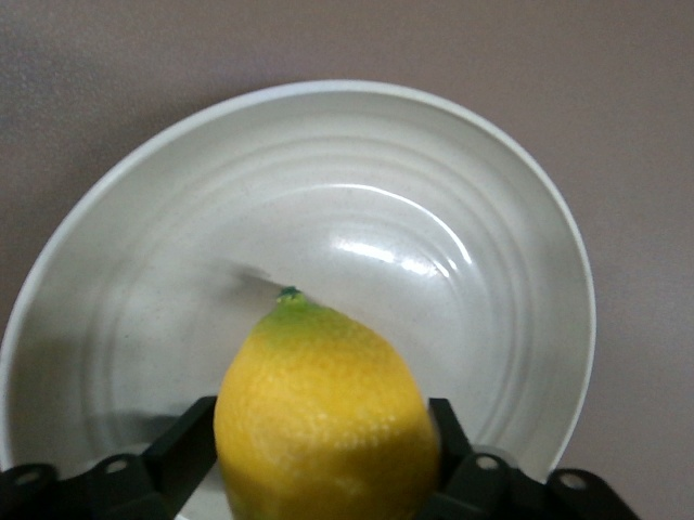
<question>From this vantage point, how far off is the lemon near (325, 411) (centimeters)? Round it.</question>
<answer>10</answer>
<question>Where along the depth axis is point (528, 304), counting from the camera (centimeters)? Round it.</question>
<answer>17</answer>
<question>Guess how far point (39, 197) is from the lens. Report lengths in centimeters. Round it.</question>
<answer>12</answer>
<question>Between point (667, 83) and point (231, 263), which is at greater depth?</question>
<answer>point (667, 83)</answer>
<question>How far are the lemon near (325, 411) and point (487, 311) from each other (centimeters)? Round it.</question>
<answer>9</answer>
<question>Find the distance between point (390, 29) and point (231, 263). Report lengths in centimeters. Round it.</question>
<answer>9</answer>
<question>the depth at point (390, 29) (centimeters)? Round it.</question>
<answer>14</answer>
